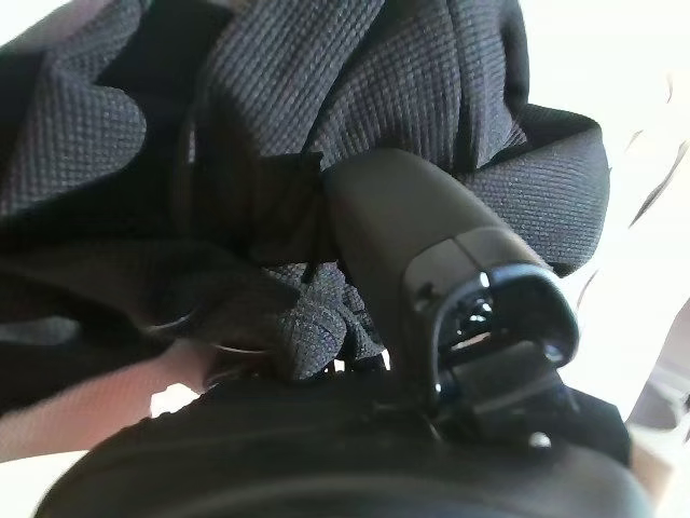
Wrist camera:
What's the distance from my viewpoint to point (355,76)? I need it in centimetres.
The depth is 7.6 centimetres.
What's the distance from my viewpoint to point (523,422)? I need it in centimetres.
The depth is 4.7 centimetres.
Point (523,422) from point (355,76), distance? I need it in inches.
My estimate is 3.0 inches.
